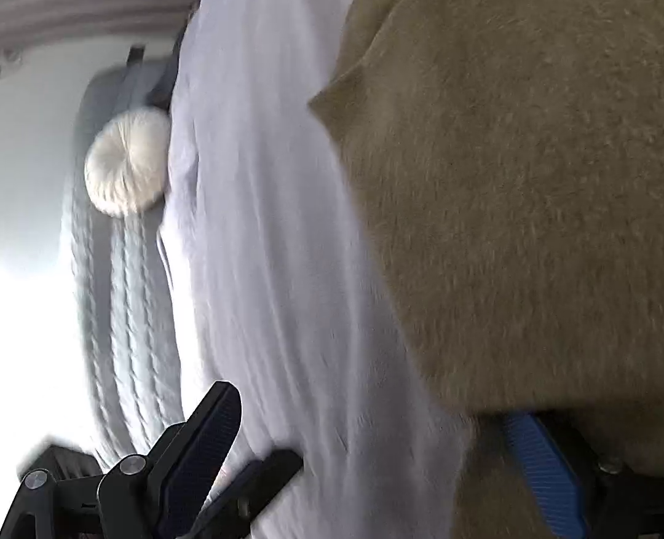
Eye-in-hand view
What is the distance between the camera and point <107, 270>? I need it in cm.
Approximately 114.6 centimetres
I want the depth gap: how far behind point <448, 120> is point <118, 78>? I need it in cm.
Approximately 120.8 centimetres
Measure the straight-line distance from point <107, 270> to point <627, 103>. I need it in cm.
Approximately 137.6 centimetres
